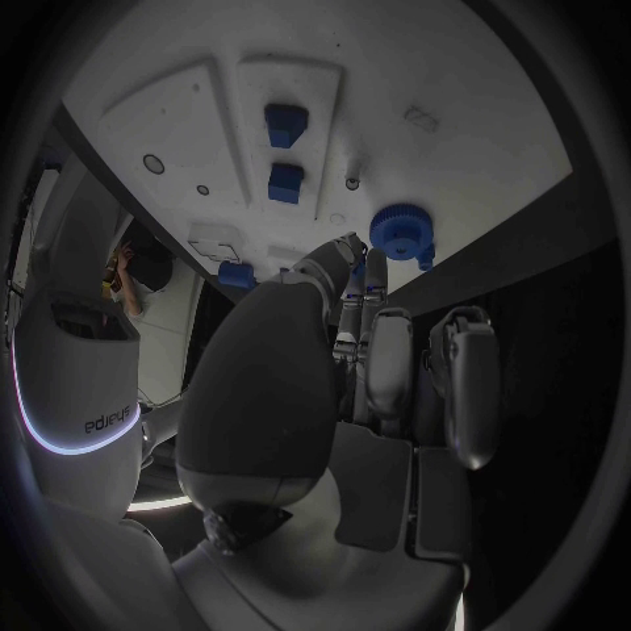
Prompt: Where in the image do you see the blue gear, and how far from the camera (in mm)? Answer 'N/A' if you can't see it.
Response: column 400, row 233, 141 millimeters

